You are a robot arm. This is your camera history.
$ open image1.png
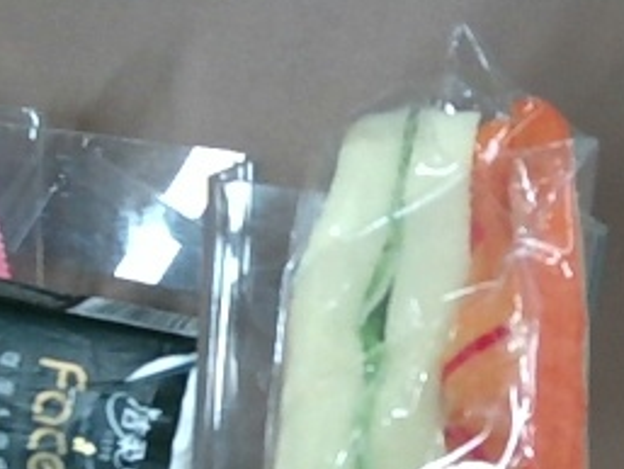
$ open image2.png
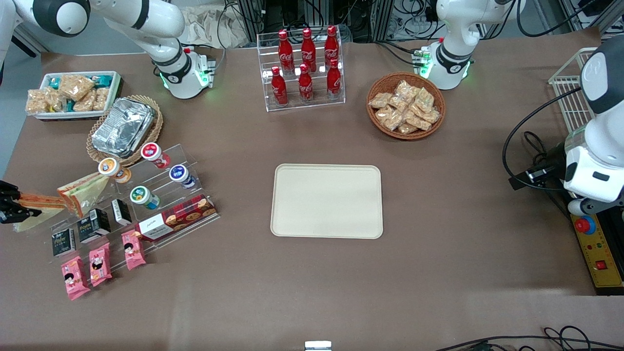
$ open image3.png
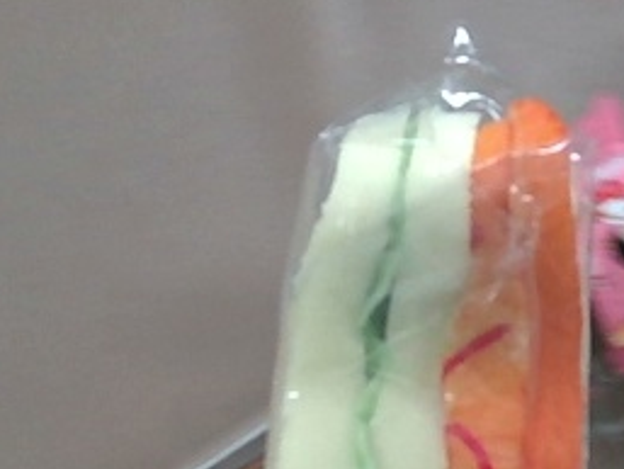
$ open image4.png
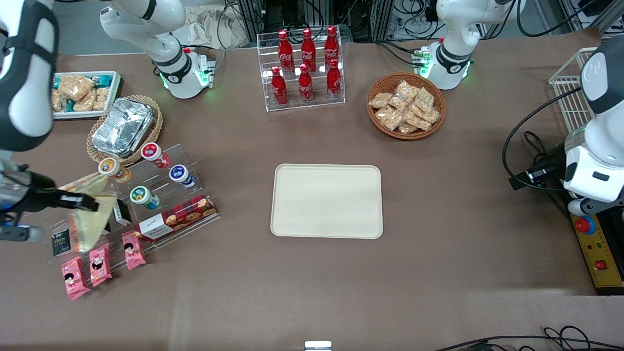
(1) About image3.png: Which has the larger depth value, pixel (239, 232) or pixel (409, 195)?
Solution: pixel (239, 232)
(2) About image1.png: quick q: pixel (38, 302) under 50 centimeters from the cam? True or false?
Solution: true
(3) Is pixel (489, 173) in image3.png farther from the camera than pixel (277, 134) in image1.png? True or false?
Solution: false
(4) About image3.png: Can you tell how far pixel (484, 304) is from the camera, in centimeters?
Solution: 14.7
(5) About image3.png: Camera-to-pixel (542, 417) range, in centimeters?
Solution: 13.8
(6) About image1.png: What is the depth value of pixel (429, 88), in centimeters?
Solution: 32.5
